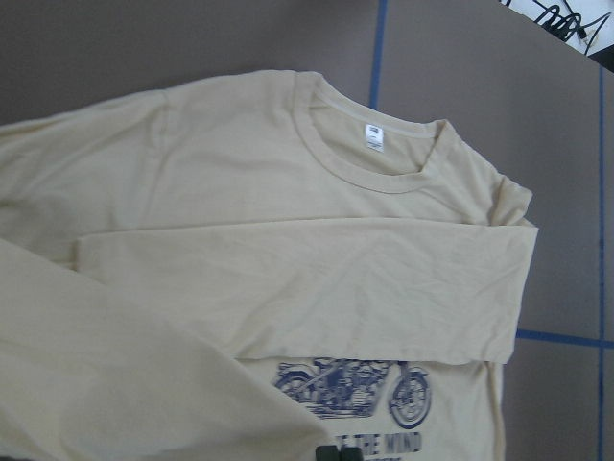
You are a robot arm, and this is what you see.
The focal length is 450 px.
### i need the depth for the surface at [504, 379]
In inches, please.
18.9 inches

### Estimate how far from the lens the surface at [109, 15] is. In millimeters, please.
325 millimeters

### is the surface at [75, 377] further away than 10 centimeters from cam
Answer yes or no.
Yes

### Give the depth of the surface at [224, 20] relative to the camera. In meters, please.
0.369 meters

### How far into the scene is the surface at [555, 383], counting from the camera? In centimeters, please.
52.0 centimeters

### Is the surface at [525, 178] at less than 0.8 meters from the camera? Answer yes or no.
Yes

